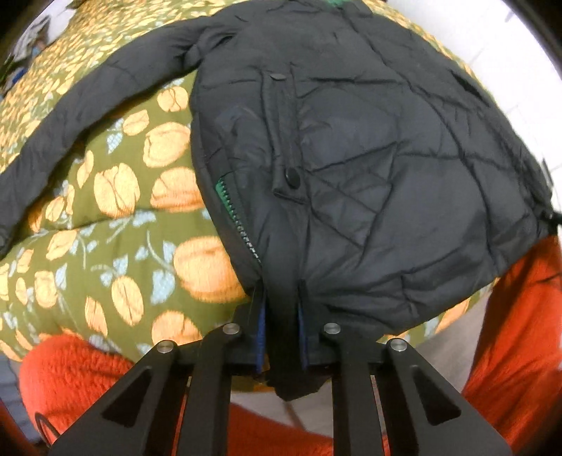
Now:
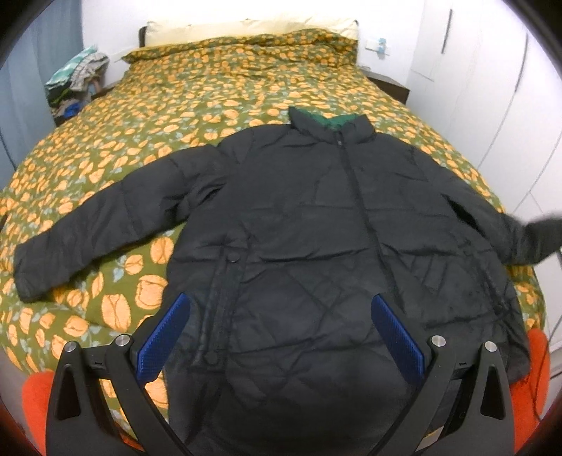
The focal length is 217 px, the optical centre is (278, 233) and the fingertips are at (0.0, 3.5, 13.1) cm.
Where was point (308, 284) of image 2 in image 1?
[369, 98]
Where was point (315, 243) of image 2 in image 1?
[357, 69]
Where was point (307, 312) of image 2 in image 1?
[382, 119]
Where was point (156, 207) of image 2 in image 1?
[161, 55]
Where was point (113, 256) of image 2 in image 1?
[104, 126]
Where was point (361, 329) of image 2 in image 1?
[434, 136]
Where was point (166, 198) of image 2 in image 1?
[172, 47]
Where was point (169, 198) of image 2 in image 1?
[175, 47]
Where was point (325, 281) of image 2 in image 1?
[383, 97]
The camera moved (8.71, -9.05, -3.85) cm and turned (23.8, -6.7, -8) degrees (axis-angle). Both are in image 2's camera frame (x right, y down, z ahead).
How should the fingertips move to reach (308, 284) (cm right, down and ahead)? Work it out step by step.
In image 1: (369, 98)
Lens distortion: too large to triangulate
Depth by eye: about 21.4 cm
Right of the camera: about 3.0 cm
Down from the camera: about 5.2 cm
From the fingertips = (right, down, depth) - fingertips = (3.0, 5.2, 21.4) - (0.0, 3.5, 13.1) = (3.0, 1.7, 8.3) cm
If I closed now, would that point be between the fingertips? no
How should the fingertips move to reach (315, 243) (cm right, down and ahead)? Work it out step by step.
In image 1: (357, 69)
Lens distortion: too large to triangulate
Depth by eye: about 25.1 cm
Right of the camera = (x - centre x) * depth / focal length = (315 - 278) * 25.1 / 217 = 4.3 cm
Down from the camera = (y - centre y) * depth / focal length = (243 - 233) * 25.1 / 217 = 1.2 cm
From the fingertips = (right, down, depth) - fingertips = (4.3, 1.2, 25.1) - (0.0, 3.5, 13.1) = (4.3, -2.3, 12.0) cm
If I closed now, would that point be between the fingertips? no
